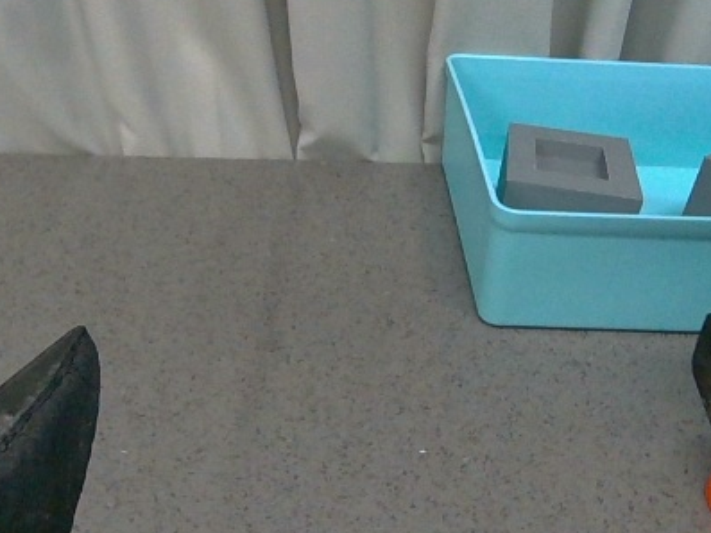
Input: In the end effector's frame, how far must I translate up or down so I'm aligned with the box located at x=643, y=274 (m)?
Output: The gripper should go 0.194 m down.
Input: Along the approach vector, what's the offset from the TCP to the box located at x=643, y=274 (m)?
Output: Still 0.295 m.
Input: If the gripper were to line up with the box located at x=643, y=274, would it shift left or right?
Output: Right, no doubt.
